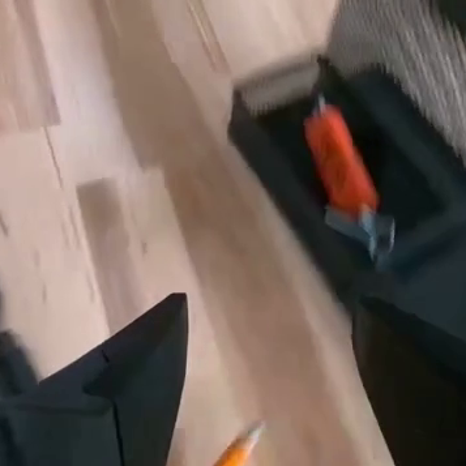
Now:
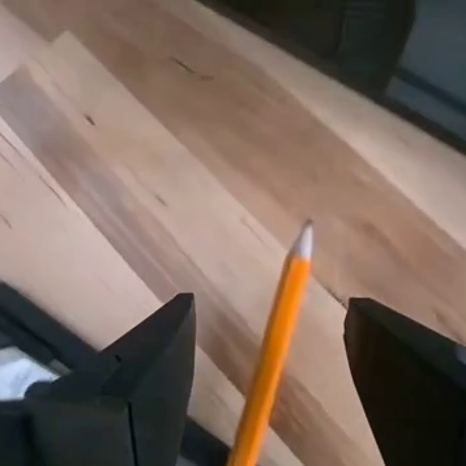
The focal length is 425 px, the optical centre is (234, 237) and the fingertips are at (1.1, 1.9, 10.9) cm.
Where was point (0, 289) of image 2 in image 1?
[14, 352]
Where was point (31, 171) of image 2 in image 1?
[82, 264]
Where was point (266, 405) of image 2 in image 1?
out of view
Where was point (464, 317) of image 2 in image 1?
out of view
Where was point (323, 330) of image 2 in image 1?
out of view
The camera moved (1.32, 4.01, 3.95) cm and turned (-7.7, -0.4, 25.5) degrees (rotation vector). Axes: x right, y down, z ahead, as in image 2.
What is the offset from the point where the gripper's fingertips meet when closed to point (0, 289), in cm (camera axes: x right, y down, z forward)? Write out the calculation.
Match in image 1: (14, 352)
Lens distortion: small
With the camera's turn undone = (14, 352) rotated by (7.7, 0.4, -25.5) degrees = (82, 372)
Disparity in y = 372 - 289 = 83 px
Pixels from centre = 372 - 237 = 135 px
Depth = (focal length * move down - pixels from centre * move ahead) / disparity = (425 * 4.01 - 135 * 3.95) / 83 = (1704.25 - 533.25) / 83 = 1171 / 83 = 14.1 cm
Right of the camera = (x - centre x) * depth / focal length = (0 - 234) * 14.1 / 425 = -7.8 cm
Down from the camera = (y - centre y) * depth / focal length = (289 - 237) * 14.1 / 425 = 1.7 cm
Offset = (right, down, depth) - fingertips = (-7.8, 1.7, 14.1) - (1.1, 1.9, 10.9) = (-8.9, -0.2, 3.2) cm
If I closed now, would that point be between the fingertips? no
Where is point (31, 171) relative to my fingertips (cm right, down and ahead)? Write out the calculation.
Match in image 1: (82, 264)
Lens distortion: small
With the camera's turn undone = (82, 264) rotated by (7.7, 0.4, -25.5) degrees = (100, 270)
Disparity in y = 270 - 171 = 99 px
Pixels from centre = 270 - 237 = 33 px
Depth = (focal length * move down - pixels from centre * move ahead) / disparity = (425 * 4.01 - 33 * 3.95) / 99 = (1704.25 - 130.35) / 99 = 1573.9 / 99 = 15.9 cm
Right of the camera = (x - centre x) * depth / focal length = (31 - 234) * 15.9 / 425 = -7.6 cm
Down from the camera = (y - centre y) * depth / focal length = (171 - 237) * 15.9 / 425 = -2.5 cm
Offset = (right, down, depth) - fingertips = (-7.6, -2.5, 15.9) - (1.1, 1.9, 10.9) = (-8.7, -4.4, 5.0) cm
If I closed now, would that point be between the fingertips? no
